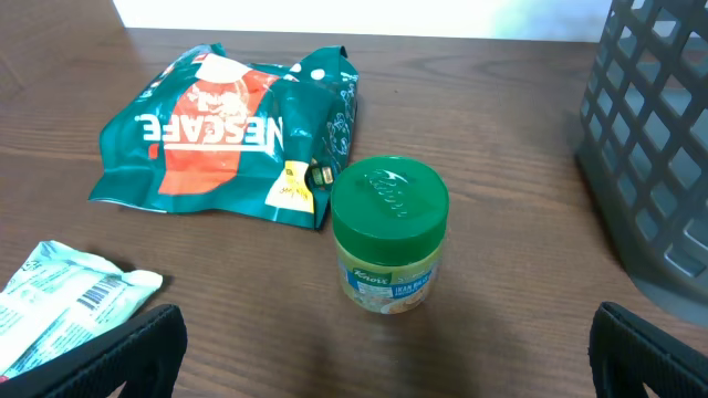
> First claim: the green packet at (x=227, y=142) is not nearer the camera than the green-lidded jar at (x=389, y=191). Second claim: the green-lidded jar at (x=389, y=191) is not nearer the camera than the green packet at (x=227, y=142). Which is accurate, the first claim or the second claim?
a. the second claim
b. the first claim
b
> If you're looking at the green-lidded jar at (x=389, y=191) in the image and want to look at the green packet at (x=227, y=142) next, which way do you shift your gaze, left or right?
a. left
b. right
a
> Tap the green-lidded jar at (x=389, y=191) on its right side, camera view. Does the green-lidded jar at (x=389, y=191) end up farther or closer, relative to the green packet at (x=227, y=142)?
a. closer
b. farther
a
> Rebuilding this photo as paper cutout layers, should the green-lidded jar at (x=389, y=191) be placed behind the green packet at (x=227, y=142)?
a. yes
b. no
b
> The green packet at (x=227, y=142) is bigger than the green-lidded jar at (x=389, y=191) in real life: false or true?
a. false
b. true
b
